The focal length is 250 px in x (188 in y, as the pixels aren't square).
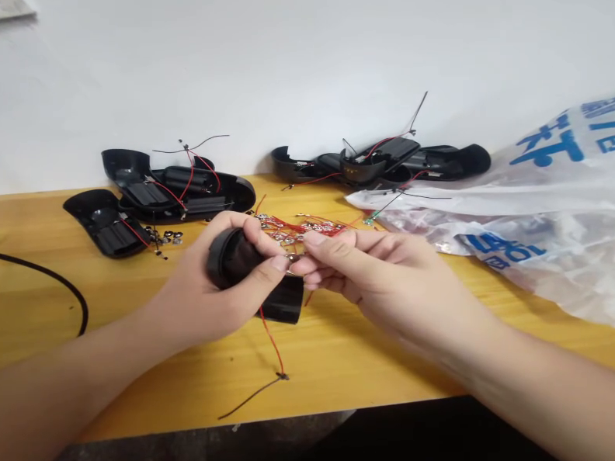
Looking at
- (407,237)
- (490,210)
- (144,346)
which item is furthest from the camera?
(490,210)

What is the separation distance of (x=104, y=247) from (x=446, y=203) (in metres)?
0.40

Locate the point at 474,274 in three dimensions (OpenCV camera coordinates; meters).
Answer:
(0.181, 0.066, 0.312)

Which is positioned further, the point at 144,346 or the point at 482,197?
the point at 482,197

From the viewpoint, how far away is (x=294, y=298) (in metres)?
0.24

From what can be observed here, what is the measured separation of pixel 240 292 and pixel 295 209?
0.745ft

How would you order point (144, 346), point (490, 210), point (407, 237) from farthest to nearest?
point (490, 210), point (407, 237), point (144, 346)

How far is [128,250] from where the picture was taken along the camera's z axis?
25.0cm

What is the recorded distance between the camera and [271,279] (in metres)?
0.17

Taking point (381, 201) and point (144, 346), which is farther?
point (381, 201)

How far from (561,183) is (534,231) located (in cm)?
6.4

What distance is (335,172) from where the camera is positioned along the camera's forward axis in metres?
0.38

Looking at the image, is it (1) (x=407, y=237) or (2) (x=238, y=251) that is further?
(1) (x=407, y=237)

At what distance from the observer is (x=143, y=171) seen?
32.8cm

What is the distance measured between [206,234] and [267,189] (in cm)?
24.6

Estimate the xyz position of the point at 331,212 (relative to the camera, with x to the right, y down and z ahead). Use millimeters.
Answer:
(31, -33, 360)

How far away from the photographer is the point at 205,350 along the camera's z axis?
0.682 feet

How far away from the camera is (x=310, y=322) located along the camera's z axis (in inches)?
9.40

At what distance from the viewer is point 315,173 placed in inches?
15.47

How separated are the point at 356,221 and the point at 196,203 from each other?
0.705 ft

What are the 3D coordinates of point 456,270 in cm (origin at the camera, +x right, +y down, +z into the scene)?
(16.6, 6.0, 31.7)

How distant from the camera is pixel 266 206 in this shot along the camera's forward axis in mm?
357

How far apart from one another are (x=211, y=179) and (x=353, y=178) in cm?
19.3
